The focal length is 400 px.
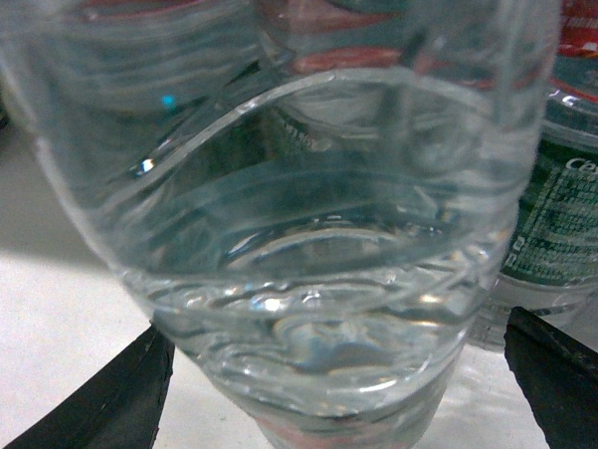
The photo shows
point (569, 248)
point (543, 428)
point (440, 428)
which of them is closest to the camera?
point (543, 428)

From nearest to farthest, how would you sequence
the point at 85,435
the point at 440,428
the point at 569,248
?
the point at 85,435
the point at 569,248
the point at 440,428

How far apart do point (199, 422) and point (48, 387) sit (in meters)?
0.08

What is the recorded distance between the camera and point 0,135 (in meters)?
0.35

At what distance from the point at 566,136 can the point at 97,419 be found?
0.12m

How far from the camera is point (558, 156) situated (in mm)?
99

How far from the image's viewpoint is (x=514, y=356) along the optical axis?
96mm

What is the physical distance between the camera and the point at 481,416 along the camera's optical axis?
160mm

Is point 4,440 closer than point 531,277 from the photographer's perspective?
No

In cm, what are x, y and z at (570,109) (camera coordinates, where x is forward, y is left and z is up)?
(9.4, -6.4, 2.7)

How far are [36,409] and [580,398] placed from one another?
0.22m

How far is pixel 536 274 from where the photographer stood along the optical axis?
0.13 meters

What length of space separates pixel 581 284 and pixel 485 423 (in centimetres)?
7.0

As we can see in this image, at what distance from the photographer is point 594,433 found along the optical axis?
7.3 centimetres

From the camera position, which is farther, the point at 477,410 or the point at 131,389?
the point at 477,410

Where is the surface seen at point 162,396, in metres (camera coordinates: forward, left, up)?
(0.090, 0.031, -0.040)

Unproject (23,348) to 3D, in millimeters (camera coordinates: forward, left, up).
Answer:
(211, 148, -67)

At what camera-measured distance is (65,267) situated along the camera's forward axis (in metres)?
0.24

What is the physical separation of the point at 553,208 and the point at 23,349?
0.824ft

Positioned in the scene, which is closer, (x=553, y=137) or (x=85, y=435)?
(x=85, y=435)

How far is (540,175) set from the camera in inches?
4.12

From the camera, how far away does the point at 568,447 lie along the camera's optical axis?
7.9 centimetres
